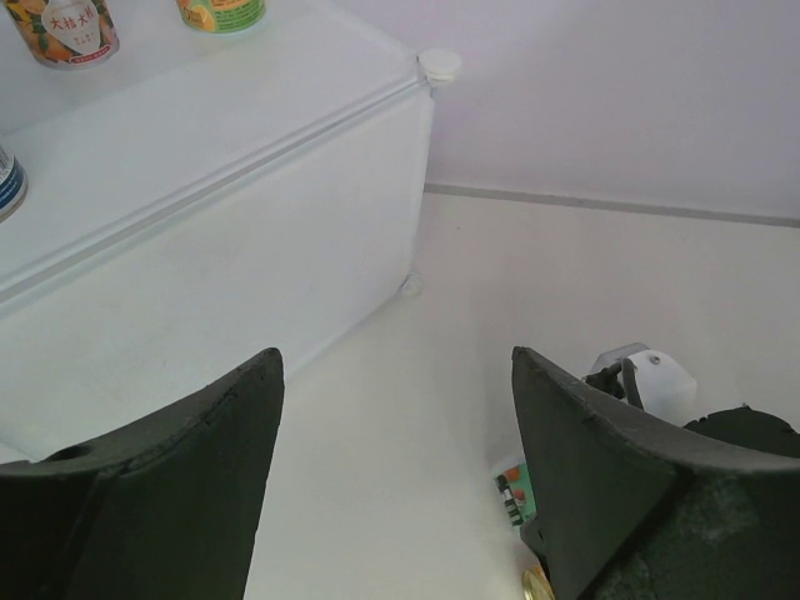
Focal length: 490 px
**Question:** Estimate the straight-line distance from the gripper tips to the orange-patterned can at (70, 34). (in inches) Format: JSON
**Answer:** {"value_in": 15.4}

